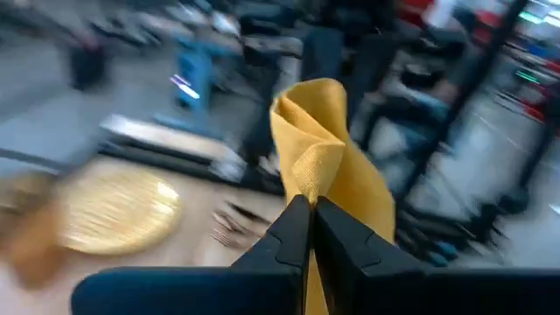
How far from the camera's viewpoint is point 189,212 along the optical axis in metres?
0.608

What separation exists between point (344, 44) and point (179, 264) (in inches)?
17.86

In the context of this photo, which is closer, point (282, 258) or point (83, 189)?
point (282, 258)

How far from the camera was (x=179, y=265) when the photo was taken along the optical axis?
0.496 metres

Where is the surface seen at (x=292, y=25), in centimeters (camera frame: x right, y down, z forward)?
(0.8, -10.4, 22.0)

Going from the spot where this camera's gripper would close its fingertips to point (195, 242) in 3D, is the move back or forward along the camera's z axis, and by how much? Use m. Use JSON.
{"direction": "forward", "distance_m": 0.436}

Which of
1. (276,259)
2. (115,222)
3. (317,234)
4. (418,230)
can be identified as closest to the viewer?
(276,259)

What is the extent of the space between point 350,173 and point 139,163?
0.695m

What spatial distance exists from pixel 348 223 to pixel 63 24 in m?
4.135

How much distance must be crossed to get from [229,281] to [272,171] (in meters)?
0.643

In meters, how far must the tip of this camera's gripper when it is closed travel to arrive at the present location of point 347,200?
0.022

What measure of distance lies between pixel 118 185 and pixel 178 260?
23.8 centimetres

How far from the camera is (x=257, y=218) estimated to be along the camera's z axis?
2.105ft

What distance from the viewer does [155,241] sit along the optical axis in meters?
0.523

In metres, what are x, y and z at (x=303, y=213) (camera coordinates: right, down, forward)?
(0.007, 0.016, 0.088)

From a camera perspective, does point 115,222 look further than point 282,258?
Yes

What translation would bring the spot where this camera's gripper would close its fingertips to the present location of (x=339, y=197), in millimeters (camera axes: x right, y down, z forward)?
(14, -3, 12)

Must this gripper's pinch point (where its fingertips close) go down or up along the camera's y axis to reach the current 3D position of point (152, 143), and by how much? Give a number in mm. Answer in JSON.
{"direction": "up", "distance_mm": 65}

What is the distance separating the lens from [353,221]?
8.1cm

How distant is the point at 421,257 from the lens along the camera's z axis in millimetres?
688

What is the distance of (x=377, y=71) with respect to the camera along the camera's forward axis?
21.9cm

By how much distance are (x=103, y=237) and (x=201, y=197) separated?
21.3cm

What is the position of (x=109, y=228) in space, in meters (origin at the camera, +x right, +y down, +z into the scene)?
(-0.315, 0.127, 0.515)

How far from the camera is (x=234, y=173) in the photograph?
2.410 feet

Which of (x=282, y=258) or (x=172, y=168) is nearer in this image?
(x=282, y=258)

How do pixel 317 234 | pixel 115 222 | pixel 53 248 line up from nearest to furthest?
pixel 317 234, pixel 53 248, pixel 115 222

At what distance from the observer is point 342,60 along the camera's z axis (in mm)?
218
